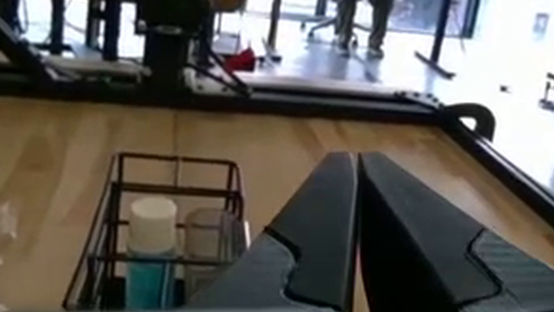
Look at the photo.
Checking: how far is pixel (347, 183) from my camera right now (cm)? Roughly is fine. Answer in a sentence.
Looking through the camera, pixel (347, 183) is about 9 centimeters away.

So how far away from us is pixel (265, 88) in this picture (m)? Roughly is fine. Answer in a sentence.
From the viewpoint of this photo, pixel (265, 88) is 0.82 meters away.

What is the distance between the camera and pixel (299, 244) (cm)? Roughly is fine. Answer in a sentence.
The estimated depth of pixel (299, 244) from the camera is 7 centimeters.

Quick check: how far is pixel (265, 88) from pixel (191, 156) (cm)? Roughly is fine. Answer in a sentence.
Going straight from pixel (265, 88) to pixel (191, 156) covers 22 centimeters.

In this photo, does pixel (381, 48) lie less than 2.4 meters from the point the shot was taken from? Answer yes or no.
no

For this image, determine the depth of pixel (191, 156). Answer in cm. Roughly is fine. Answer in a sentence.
From the lens, pixel (191, 156) is about 63 centimeters away.

